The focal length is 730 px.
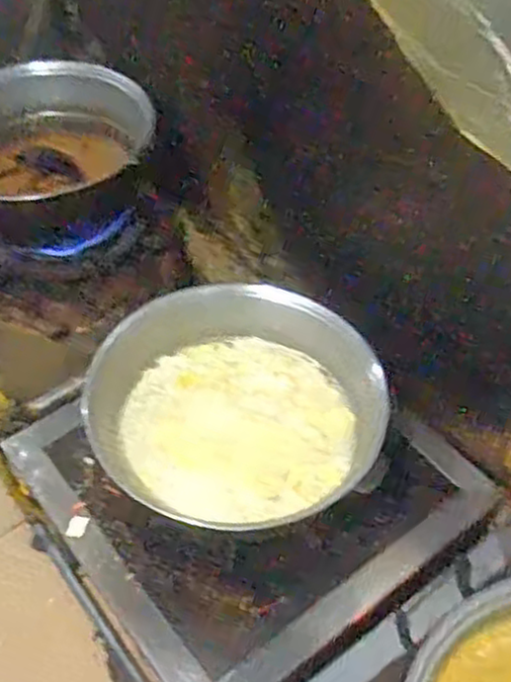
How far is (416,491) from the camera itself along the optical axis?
3.833 ft

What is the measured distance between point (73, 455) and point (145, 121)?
727 millimetres

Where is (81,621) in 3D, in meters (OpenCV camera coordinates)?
(-0.376, 0.604, 1.529)

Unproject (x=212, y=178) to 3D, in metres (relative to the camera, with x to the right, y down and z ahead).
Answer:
(-0.092, -0.344, 1.598)

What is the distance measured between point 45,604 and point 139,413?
0.68 metres

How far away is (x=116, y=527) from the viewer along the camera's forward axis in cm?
116.2

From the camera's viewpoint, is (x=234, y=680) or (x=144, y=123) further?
(x=144, y=123)

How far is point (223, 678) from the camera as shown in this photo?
1.01m

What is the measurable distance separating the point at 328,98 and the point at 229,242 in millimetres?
349

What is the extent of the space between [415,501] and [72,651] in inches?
32.21

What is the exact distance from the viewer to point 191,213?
1.62 m

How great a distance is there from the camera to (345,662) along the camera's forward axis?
3.478 ft

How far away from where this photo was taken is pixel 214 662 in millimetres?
1015

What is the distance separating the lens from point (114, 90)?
1542 mm

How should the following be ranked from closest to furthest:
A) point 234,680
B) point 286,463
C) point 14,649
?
point 234,680
point 286,463
point 14,649

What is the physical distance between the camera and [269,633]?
105.1 cm

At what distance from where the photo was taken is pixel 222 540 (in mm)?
1074

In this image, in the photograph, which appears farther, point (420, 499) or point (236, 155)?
point (236, 155)

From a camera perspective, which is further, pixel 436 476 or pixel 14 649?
pixel 14 649

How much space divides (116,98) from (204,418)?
0.75 m

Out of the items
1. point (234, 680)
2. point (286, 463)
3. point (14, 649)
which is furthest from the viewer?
point (14, 649)

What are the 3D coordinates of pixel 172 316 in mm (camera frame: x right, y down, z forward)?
(-134, -38, 1185)

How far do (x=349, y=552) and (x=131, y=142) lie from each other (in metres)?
0.96
